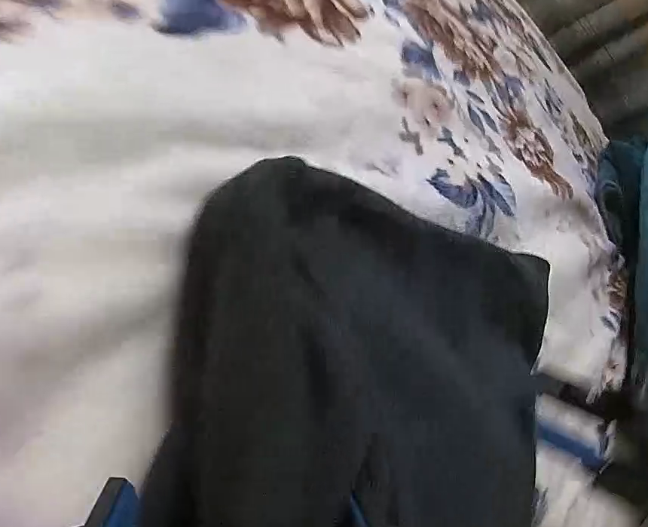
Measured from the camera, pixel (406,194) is 245 millimetres away.
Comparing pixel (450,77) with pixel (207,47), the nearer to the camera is pixel (207,47).
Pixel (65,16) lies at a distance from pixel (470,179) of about 256 millimetres.
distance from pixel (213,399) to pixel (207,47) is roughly 160 millimetres
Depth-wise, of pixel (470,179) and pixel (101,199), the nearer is pixel (101,199).
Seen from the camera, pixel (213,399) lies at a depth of 119 millimetres.
